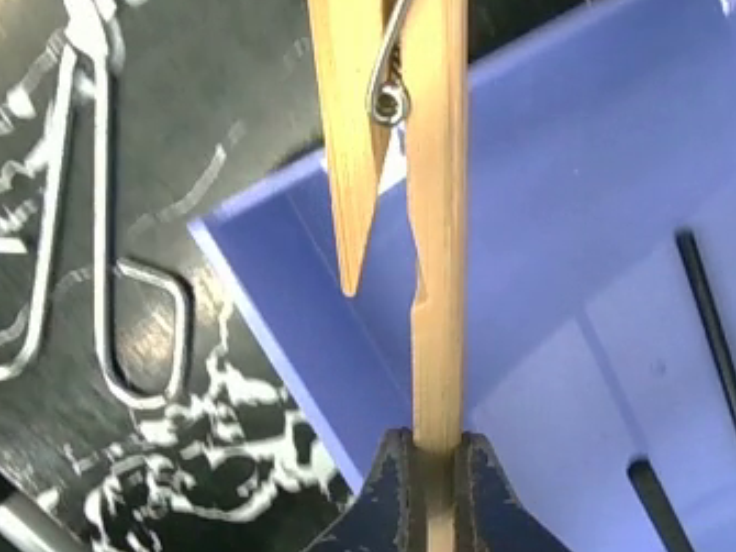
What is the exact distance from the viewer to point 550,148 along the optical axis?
10.16 inches

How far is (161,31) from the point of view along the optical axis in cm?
26.6

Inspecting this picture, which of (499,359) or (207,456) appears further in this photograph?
(207,456)

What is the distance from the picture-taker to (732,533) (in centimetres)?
28.2

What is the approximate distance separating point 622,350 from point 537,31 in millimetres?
102

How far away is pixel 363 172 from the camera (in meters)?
0.110

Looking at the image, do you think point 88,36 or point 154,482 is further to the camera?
point 154,482

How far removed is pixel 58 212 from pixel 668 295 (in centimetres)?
19.4

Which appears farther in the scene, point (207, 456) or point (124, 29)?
point (207, 456)

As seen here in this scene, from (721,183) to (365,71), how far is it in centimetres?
18.9

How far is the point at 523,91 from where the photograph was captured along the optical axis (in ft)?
0.835

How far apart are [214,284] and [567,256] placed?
0.113m

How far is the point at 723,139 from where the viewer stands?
0.253m

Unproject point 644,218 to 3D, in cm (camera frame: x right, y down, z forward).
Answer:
(8.5, -1.8, 26.1)

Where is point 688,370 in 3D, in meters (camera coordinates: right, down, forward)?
(0.104, 0.031, 0.270)

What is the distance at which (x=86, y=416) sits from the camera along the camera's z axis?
30.0 cm

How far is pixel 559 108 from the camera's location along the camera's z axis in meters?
0.255

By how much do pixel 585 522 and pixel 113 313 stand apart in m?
0.173

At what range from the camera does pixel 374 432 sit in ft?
0.783

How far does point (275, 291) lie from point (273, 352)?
21 mm

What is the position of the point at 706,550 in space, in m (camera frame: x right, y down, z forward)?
(0.118, 0.096, 0.285)
